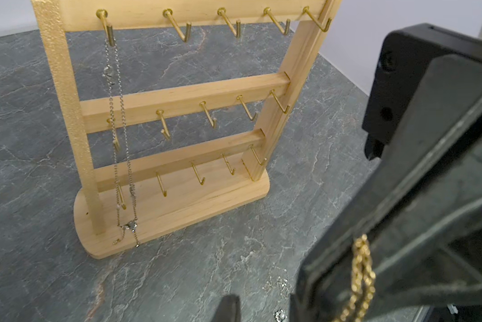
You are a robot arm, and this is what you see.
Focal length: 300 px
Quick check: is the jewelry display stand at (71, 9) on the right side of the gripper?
nope
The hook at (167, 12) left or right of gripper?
left
